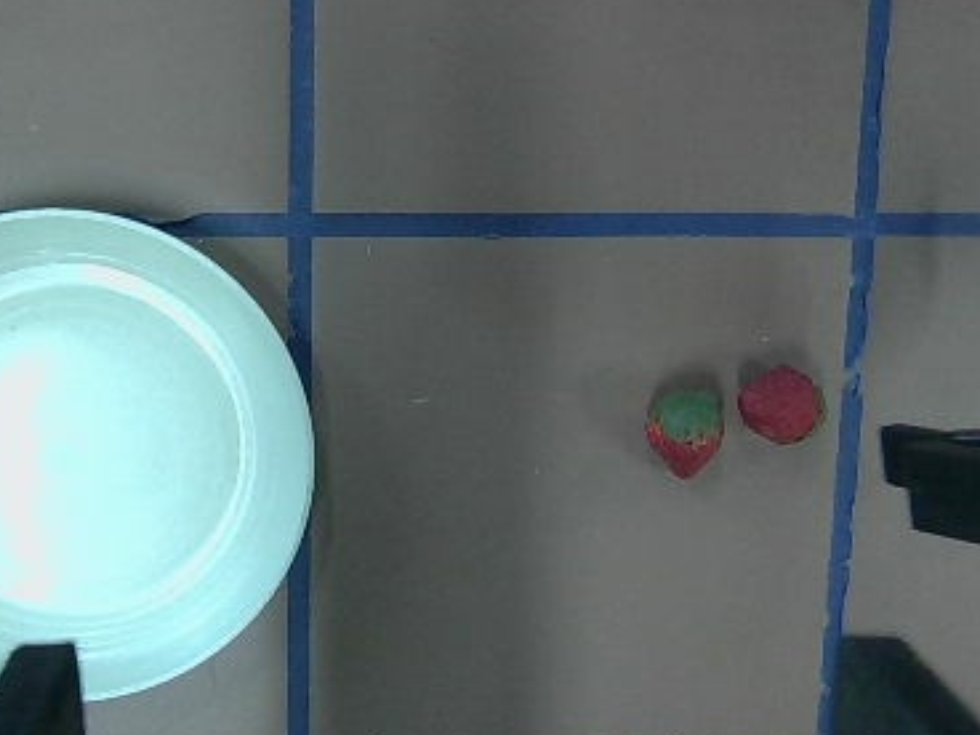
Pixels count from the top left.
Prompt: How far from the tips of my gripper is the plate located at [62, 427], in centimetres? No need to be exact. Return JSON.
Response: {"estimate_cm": 37}

